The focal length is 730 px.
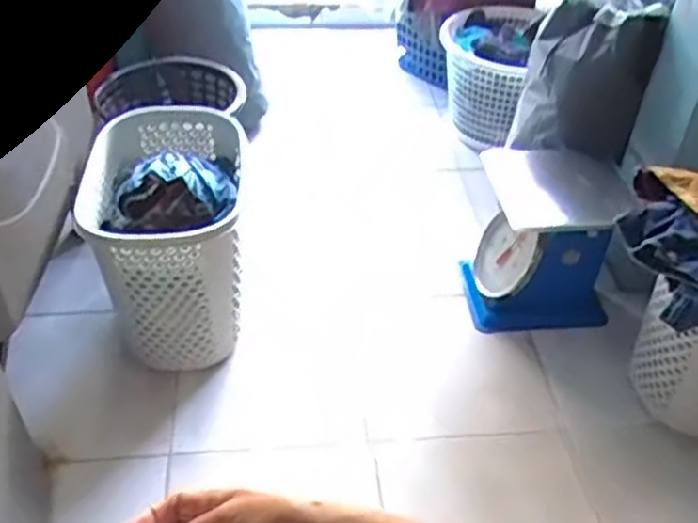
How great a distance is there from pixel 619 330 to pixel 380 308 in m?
0.630

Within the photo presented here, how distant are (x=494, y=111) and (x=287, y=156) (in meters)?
0.759

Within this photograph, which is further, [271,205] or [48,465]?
[271,205]

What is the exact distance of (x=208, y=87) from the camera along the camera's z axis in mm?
1821

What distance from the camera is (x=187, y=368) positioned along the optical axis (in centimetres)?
148.2

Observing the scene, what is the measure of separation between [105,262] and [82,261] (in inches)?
12.99

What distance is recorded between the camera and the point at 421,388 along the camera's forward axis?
1576mm

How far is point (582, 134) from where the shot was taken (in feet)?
5.420

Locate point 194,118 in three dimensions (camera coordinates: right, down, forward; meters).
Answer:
(-0.322, -0.298, 1.527)

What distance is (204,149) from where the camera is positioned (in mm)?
1553

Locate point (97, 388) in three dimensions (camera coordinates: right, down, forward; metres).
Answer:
(-0.505, 0.254, 1.473)

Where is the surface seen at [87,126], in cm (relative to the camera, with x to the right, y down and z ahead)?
(-53.5, -27.7, 150.5)

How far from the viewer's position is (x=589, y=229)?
1.501m

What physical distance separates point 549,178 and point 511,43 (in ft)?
2.148

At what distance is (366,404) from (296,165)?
1117 mm

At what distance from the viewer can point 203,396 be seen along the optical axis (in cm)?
150.3

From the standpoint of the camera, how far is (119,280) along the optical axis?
1311 millimetres

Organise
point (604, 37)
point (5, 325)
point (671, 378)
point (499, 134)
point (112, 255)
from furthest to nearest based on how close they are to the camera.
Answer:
point (499, 134)
point (604, 37)
point (671, 378)
point (112, 255)
point (5, 325)

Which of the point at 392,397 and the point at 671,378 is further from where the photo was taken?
the point at 392,397

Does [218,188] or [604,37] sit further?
[604,37]

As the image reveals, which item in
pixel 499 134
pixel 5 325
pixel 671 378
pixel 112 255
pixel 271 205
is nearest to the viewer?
pixel 5 325

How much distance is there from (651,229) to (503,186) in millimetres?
377

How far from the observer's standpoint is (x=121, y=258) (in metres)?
1.271
